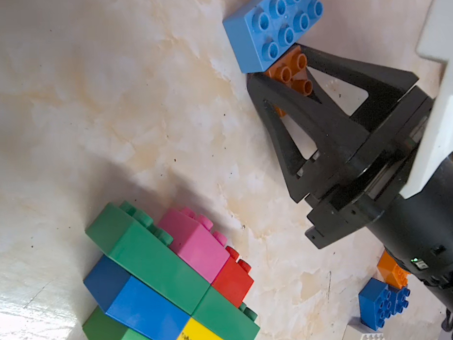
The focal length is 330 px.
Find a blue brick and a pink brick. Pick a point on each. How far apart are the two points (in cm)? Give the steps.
Blue brick: at (274, 18), depth ≈ 18.6 cm
Pink brick: at (196, 245), depth ≈ 16.8 cm
Offset across the image ≈ 12.6 cm
Depth offset = 18.6 - 16.8 = 1.8 cm
Straight-line distance = sqrt(offset across the image^2 + depth offset^2) = sqrt(12.6^2 + 1.8^2) = 12.7 cm
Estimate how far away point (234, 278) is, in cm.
19.2
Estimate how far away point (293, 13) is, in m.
0.195
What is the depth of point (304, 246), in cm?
29.0
